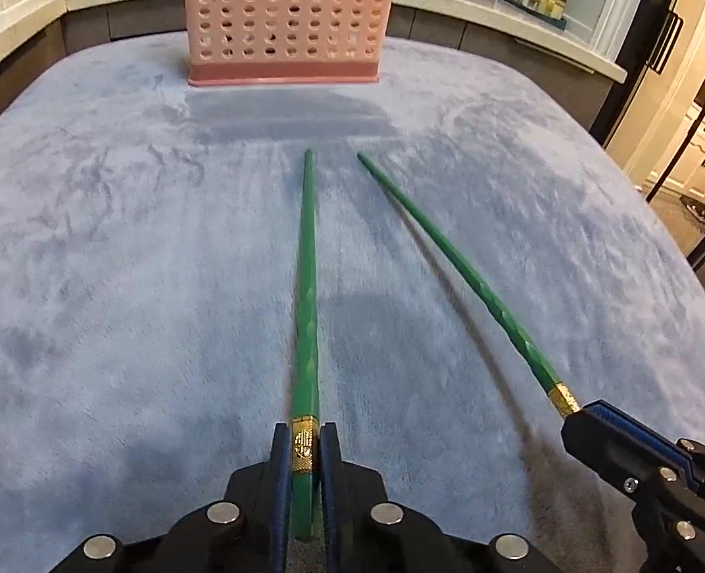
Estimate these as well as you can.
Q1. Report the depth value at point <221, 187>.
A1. 23.2 centimeters.

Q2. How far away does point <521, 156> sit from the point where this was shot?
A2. 32.9 centimeters.

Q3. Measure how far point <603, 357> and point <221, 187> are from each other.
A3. 24.9 centimeters.

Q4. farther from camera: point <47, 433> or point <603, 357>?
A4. Point <603, 357>.

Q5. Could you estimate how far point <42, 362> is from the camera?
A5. 14.2 centimeters.

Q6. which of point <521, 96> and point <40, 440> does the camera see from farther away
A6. Point <521, 96>.

